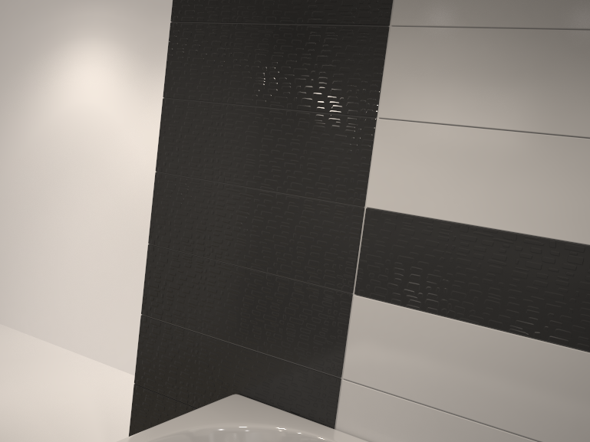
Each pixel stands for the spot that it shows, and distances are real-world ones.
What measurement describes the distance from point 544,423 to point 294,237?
0.95 meters

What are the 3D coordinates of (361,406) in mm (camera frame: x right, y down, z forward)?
(212, 590, 2157)

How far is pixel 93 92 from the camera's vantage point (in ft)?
14.6

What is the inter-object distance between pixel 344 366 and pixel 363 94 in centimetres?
87

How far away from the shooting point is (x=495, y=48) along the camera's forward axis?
74.9 inches

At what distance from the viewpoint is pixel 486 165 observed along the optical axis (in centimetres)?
193

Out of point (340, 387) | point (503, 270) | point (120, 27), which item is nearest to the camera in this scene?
point (503, 270)

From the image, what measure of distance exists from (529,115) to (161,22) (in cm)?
285

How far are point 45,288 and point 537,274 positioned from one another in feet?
12.4

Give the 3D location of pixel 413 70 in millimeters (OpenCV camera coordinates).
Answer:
(356, -452, 2031)

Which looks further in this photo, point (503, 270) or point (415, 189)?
point (415, 189)

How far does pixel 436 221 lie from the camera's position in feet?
6.59

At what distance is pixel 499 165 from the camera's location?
191cm

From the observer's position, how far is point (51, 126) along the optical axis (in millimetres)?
4686

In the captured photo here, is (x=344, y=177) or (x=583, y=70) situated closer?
(x=583, y=70)

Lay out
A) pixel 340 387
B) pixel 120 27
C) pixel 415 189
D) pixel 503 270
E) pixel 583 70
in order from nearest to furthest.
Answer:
pixel 583 70 → pixel 503 270 → pixel 415 189 → pixel 340 387 → pixel 120 27

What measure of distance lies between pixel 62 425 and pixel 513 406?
2485 millimetres

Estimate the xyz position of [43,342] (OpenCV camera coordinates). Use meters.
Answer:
(-1.76, 0.85, 4.77)

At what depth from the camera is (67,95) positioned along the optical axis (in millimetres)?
4594

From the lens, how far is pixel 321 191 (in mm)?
2213

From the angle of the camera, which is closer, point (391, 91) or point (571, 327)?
point (571, 327)

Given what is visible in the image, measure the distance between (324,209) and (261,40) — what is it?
62 centimetres

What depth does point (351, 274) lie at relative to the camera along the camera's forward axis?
2164mm
